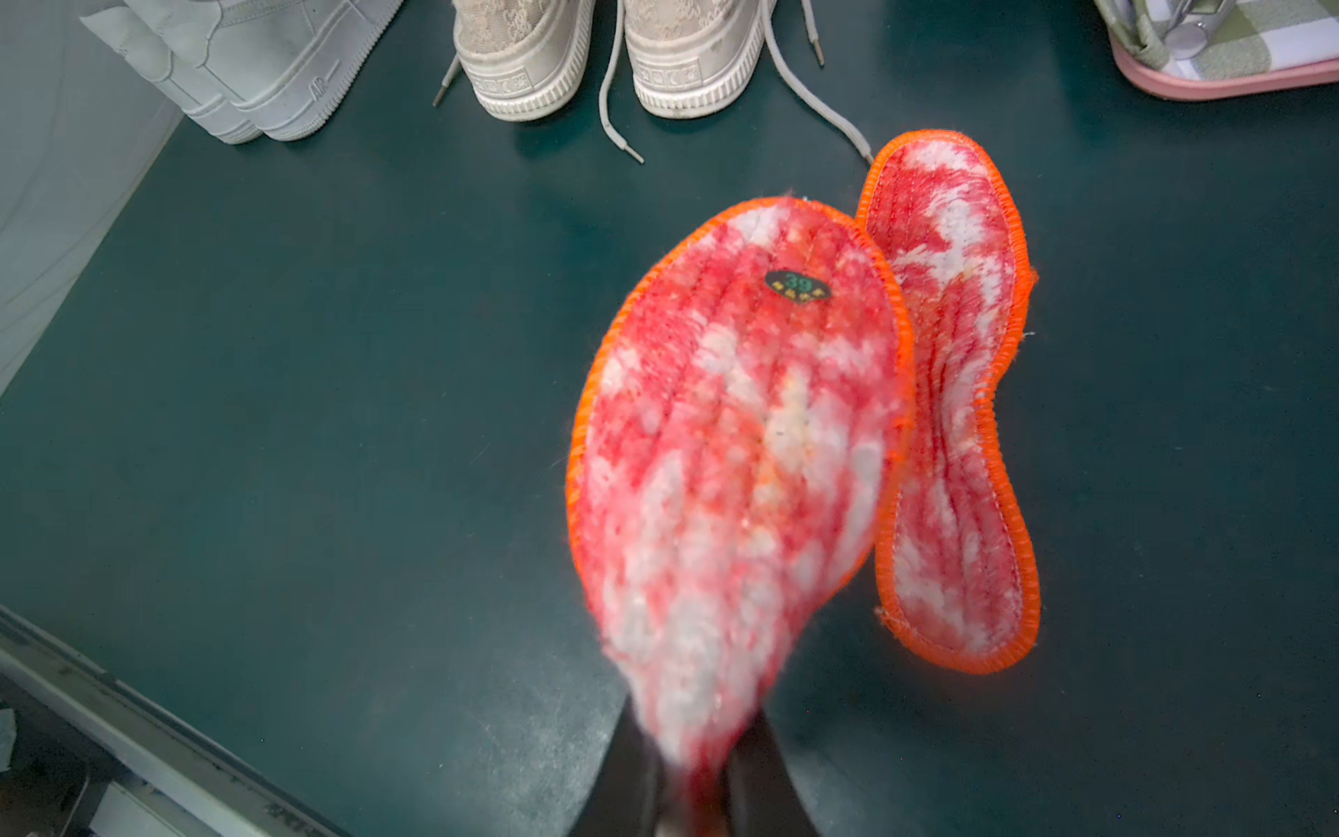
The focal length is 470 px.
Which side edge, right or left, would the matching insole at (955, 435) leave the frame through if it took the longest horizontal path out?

Left.

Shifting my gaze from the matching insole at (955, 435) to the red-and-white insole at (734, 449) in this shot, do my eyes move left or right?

Left.

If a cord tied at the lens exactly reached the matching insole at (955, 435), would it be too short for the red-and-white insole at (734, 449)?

No.

